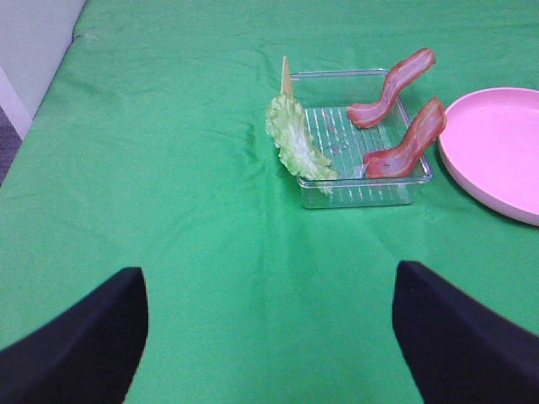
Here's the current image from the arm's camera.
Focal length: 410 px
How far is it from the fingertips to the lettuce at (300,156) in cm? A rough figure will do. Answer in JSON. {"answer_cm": 31}
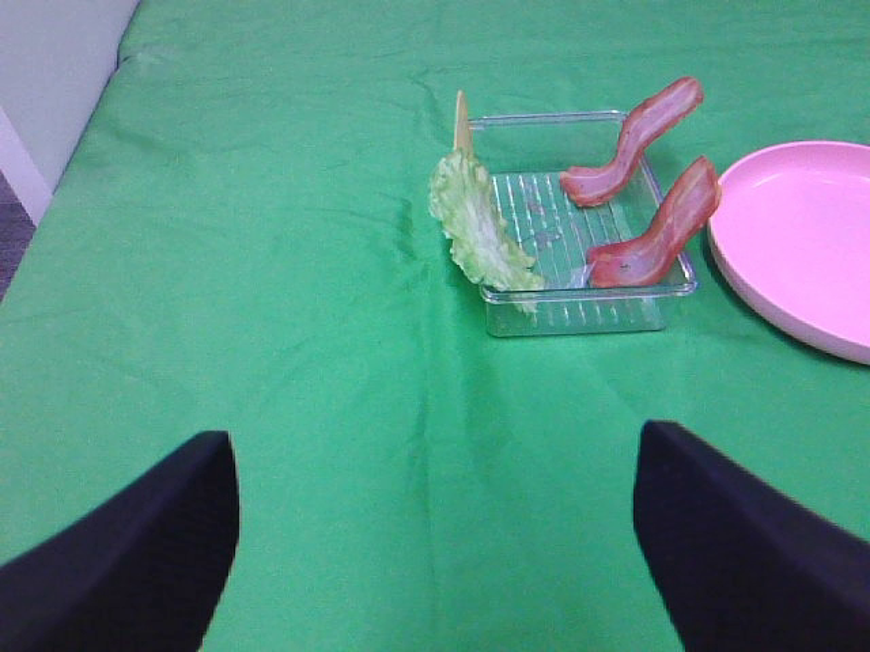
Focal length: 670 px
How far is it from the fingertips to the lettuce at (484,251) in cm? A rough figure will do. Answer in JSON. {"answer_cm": 31}
